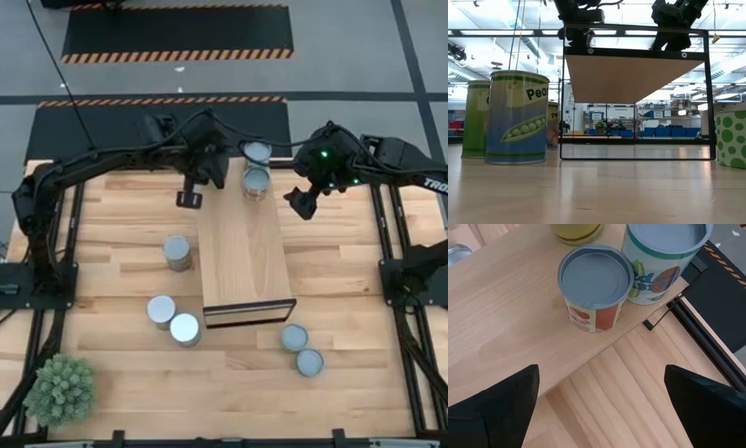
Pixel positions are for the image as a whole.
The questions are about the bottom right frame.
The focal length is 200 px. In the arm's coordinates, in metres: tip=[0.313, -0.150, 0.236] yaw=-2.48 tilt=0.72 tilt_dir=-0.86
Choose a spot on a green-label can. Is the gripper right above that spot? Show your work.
Green-label can: pixel (662, 255)
Spot straight below the gripper: (598, 399)
Offset right in the image ≈ 0.046 m
Offset up in the image ≈ 0.086 m
Image right, in the arm's axes = (cos(yaw), sin(yaw)) = (cos(-2.48), sin(-2.48)) = (-0.789, -0.614)
Image up, in the arm's axes = (-sin(yaw), cos(yaw)) = (0.614, -0.789)
Move = offset right * image right + offset up * image up = 0.046 * (-0.789, -0.614) + 0.086 * (0.614, -0.789) = (0.017, -0.096) m
Goal = tip + move = (0.313, -0.150) + (0.017, -0.096) = (0.330, -0.246) m
Distance to move = sqrt(0.017^2 + (-0.096)^2) = 0.097 m
Lined up (within 0.02 m)? 0.097 >= 0.02, so no
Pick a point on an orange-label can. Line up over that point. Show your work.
Orange-label can: pixel (595, 287)
Spot straight below the gripper: (598, 399)
Offset right in the image ≈ -0.003 m
Offset up in the image ≈ 0.084 m
Image right, in the arm's axes = (cos(yaw), sin(yaw)) = (cos(-2.48), sin(-2.48)) = (-0.789, -0.614)
Image up, in the arm's axes = (-sin(yaw), cos(yaw)) = (0.614, -0.789)
Move = offset right * image right + offset up * image up = -0.003 * (-0.789, -0.614) + 0.084 * (0.614, -0.789) = (0.054, -0.064) m
Goal = tip + move = (0.313, -0.150) + (0.054, -0.064) = (0.367, -0.214) m
Distance to move = sqrt(0.054^2 + (-0.064)^2) = 0.084 m
Already lined up (within 0.02 m)? 0.084 >= 0.02, so no
